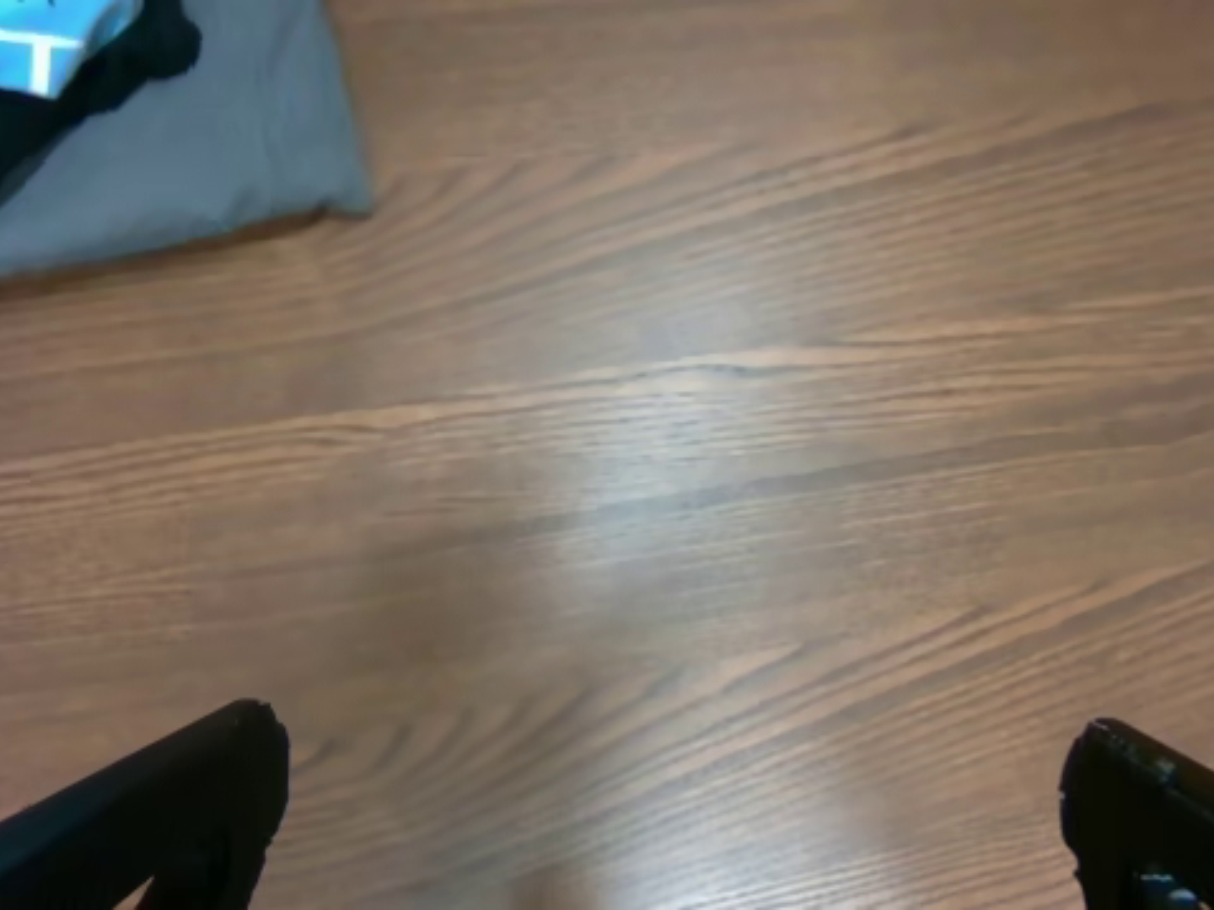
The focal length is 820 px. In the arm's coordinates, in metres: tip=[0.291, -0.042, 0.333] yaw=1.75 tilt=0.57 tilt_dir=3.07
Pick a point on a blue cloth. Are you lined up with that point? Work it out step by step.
Blue cloth: at (11, 46)
Where the gripper would land: (573, 582)
Gap right in the image ≈ -0.224 m
Gap up in the image ≈ 0.210 m
Image right, in the arm's axes = (cos(yaw), sin(yaw)) = (cos(1.75), sin(1.75)) = (-0.178, 0.984)
Image up, in the arm's axes = (-sin(yaw), cos(yaw)) = (-0.984, -0.178)
Move = gap right × image right + gap up × image up = -0.224 × (-0.178, 0.984) + 0.210 × (-0.984, -0.178) = (-0.167, -0.258) m
Target = tip + move = (0.291, -0.042) + (-0.167, -0.258) = (0.124, -0.300) m
Length of the move = √((-0.167)² + (-0.258)²) = 0.307 m
Lined up (within 0.02 m)? 0.307 ≥ 0.02, so no
